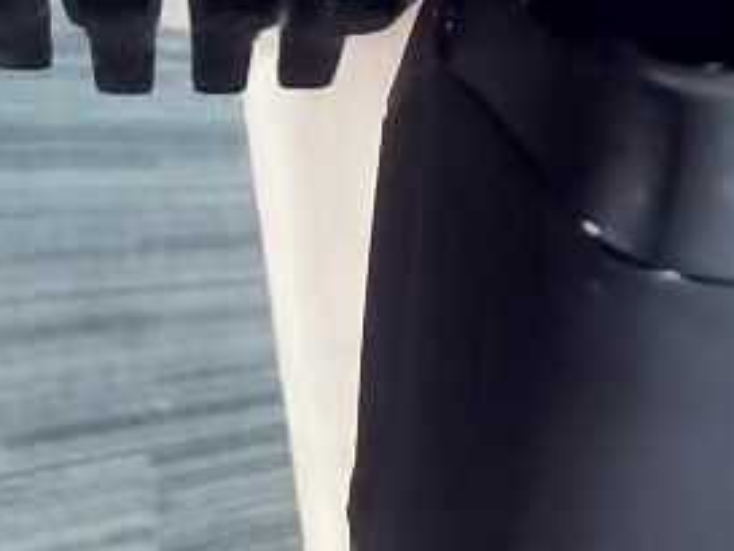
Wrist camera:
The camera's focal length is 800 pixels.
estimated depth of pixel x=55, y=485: 0.568 meters
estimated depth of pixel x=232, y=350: 0.659 meters
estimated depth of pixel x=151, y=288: 0.628 meters
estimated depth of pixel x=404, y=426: 0.064 meters
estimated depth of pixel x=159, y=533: 0.605 meters
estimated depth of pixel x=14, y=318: 0.566 meters
